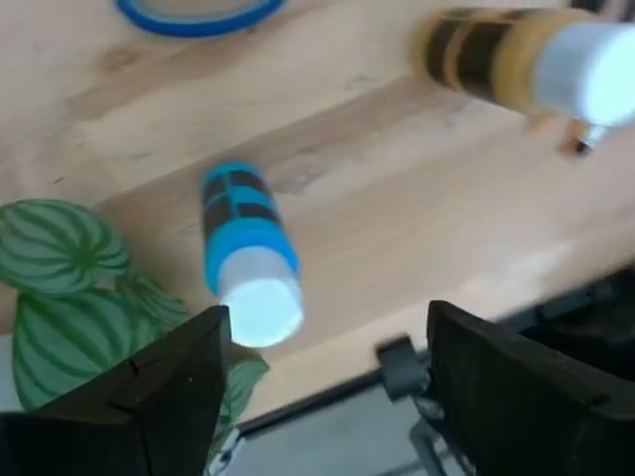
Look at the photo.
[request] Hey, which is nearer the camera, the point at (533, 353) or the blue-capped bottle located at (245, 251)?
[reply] the point at (533, 353)
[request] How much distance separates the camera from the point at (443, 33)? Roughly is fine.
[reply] about 182 mm
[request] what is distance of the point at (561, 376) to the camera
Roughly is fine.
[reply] about 69 mm
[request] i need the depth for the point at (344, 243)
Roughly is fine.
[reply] about 248 mm
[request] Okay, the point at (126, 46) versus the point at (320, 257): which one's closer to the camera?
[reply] the point at (126, 46)
